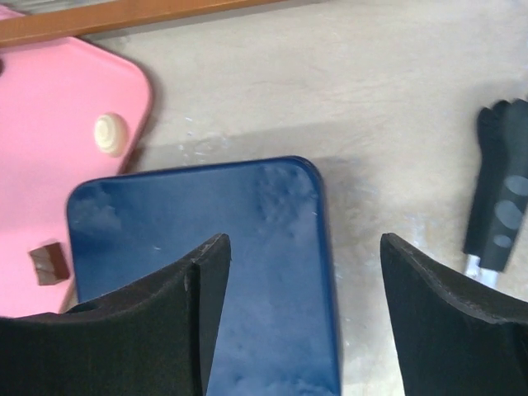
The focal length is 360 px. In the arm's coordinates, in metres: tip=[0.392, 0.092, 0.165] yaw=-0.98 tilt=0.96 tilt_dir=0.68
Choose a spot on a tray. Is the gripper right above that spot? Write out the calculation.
Tray: at (25, 154)
Going straight down, the gripper lands at: (322, 234)
Offset right in the image ≈ -0.284 m
Offset up in the image ≈ 0.072 m
Image right, in the arm's axes = (cos(yaw), sin(yaw)) = (cos(-0.98), sin(-0.98)) = (0.557, -0.830)
Image up, in the arm's axes = (-sin(yaw), cos(yaw)) = (0.830, 0.557)
Move = offset right × image right + offset up × image up = -0.284 × (0.557, -0.830) + 0.072 × (0.830, 0.557) = (-0.098, 0.276) m
Target = tip + move = (0.392, 0.092) + (-0.098, 0.276) = (0.294, 0.368) m
Length of the move = √((-0.098)² + 0.276²) = 0.293 m
Lined up (within 0.02 m)? 0.293 ≥ 0.02, so no
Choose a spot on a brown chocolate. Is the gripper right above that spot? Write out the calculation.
Brown chocolate: at (48, 256)
Going straight down, the gripper lands at: (322, 234)
Offset right in the image ≈ -0.248 m
Offset up in the image ≈ -0.021 m
Image right, in the arm's axes = (cos(yaw), sin(yaw)) = (cos(-0.98), sin(-0.98)) = (0.557, -0.830)
Image up, in the arm's axes = (-sin(yaw), cos(yaw)) = (0.830, 0.557)
Move = offset right × image right + offset up × image up = -0.248 × (0.557, -0.830) + (-0.021) × (0.830, 0.557) = (-0.156, 0.194) m
Target = tip + move = (0.392, 0.092) + (-0.156, 0.194) = (0.236, 0.286) m
Length of the move = √((-0.156)² + 0.194²) = 0.249 m
Lined up (within 0.02 m)? 0.249 ≥ 0.02, so no
